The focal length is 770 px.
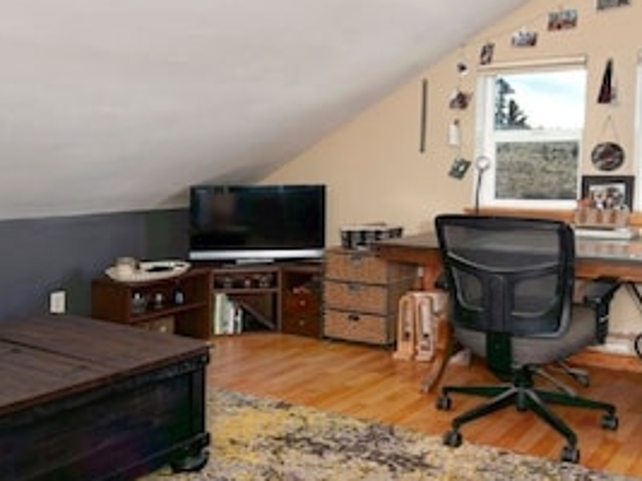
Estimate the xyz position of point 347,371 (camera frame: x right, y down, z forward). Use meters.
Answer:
(0.15, 0.72, 4.13)

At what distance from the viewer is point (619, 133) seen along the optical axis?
160 inches

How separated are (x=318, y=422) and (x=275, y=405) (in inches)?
12.6

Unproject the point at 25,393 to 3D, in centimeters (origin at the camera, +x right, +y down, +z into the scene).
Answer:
(-82, 43, 219)

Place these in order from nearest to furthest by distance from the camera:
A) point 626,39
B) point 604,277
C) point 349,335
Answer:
point 604,277 → point 626,39 → point 349,335

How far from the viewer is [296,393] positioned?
372cm

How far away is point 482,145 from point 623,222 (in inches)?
40.2

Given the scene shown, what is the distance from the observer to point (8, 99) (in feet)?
10.2

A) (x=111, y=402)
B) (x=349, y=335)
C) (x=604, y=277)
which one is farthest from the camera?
(x=349, y=335)

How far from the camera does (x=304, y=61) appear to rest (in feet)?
12.7

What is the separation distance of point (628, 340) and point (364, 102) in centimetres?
213

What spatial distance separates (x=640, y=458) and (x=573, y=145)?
2058mm

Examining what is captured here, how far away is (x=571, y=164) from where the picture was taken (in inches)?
171

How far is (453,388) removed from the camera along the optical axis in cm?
337

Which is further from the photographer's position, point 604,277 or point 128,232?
point 128,232

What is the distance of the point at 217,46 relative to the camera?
336 cm

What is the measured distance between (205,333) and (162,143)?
1.35m

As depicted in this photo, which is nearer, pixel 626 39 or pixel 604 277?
pixel 604 277

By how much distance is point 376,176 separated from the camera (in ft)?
16.4

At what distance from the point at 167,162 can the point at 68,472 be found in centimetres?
241

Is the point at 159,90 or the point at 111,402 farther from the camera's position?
the point at 159,90

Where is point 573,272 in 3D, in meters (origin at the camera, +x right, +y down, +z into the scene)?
(0.94, 0.12, 2.81)

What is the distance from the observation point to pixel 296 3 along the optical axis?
327 cm
